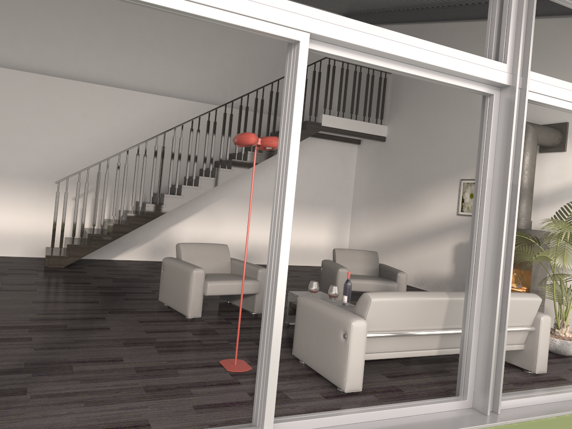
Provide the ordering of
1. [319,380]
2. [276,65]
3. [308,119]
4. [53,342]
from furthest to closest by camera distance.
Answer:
1. [276,65]
2. [308,119]
3. [53,342]
4. [319,380]

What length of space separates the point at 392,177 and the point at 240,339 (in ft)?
19.3

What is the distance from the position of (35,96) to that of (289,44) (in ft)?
22.2

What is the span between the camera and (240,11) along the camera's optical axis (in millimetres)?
2482

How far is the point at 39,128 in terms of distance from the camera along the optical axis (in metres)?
8.13

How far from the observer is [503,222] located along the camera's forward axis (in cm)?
329

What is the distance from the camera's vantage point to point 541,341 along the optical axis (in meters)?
4.26

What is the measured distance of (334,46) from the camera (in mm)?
2824

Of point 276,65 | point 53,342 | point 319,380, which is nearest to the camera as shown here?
point 319,380

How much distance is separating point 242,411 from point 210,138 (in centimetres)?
690

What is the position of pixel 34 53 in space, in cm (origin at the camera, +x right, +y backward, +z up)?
(-455, -895, 257)

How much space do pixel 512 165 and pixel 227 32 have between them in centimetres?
834

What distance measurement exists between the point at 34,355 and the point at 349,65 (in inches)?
371

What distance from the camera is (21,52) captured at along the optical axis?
8.86 metres

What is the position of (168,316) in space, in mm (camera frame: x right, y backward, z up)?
(-1217, -5148, -1260)

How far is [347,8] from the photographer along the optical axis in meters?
10.7

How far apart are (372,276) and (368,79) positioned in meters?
4.60

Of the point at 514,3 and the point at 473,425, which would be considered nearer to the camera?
the point at 473,425

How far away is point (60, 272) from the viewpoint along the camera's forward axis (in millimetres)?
7043

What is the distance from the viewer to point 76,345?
13.0ft

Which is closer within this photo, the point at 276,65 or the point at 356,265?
the point at 356,265

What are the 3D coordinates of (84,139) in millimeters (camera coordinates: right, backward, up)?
(-3440, -8432, 953)
